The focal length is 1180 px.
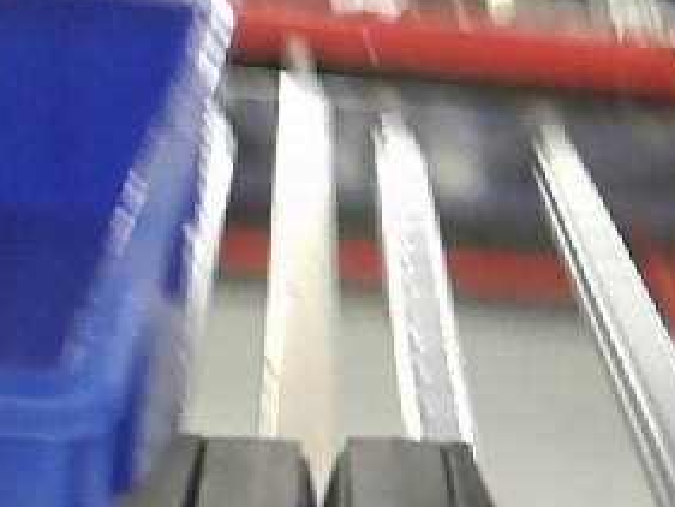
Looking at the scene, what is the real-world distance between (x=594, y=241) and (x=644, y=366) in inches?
5.91

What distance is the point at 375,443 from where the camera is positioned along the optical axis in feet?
0.38

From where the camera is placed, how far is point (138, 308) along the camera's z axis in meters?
0.40

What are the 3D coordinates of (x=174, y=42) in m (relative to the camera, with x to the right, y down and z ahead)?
(-0.109, -0.142, 0.792)

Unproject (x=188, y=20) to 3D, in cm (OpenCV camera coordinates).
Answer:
(-9.9, -15.4, 78.3)

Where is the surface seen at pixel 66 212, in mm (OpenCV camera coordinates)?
(-188, -28, 815)

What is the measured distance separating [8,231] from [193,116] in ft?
0.83

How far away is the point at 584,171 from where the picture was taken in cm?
99.8

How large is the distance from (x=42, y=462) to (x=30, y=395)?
1.05 inches

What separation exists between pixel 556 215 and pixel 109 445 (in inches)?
23.94

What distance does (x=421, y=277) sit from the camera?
31.14 inches

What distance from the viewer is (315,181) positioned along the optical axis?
2.783 feet

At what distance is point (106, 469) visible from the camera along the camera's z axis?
1.291 feet

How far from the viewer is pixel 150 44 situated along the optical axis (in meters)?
0.79

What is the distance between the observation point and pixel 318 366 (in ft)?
2.26

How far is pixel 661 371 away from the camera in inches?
30.24
